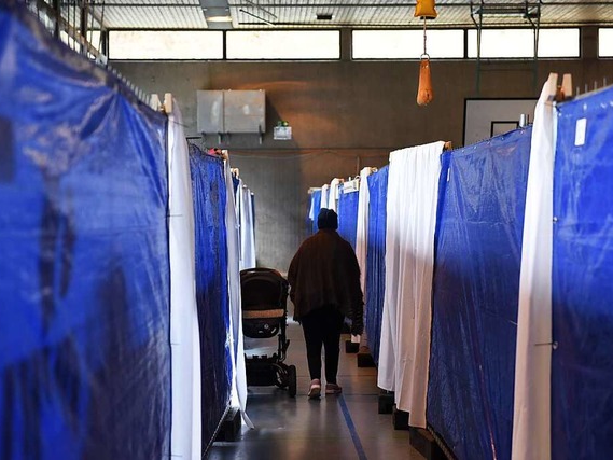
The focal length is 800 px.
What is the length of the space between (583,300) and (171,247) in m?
1.74

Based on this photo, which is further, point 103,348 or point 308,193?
point 308,193

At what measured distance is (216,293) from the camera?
542cm

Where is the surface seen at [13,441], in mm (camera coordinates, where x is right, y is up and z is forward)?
(-604, -435, 1641)

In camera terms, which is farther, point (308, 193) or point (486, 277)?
point (308, 193)

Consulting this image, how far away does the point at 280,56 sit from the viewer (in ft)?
60.4

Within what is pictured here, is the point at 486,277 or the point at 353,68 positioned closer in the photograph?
the point at 486,277

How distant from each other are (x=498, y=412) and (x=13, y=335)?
107 inches

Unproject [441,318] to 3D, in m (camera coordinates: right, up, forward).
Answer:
(0.87, -0.57, 5.17)

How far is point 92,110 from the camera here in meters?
2.28

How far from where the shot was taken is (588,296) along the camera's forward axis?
8.79 ft

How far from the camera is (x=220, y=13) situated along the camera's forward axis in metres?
15.0

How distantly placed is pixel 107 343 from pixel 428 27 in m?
17.0

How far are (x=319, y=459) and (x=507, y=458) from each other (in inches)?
86.2

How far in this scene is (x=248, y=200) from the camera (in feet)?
45.8

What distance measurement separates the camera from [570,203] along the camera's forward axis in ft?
9.33

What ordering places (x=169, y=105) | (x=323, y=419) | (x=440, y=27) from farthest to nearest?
1. (x=440, y=27)
2. (x=323, y=419)
3. (x=169, y=105)

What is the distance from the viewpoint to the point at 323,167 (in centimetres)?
1876

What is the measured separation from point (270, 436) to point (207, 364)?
4.88ft

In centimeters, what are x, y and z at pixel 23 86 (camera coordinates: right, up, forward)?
(-60, 30, 169)

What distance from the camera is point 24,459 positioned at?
1698mm

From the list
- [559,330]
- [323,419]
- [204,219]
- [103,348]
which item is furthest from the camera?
[323,419]

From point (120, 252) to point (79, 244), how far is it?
0.52m
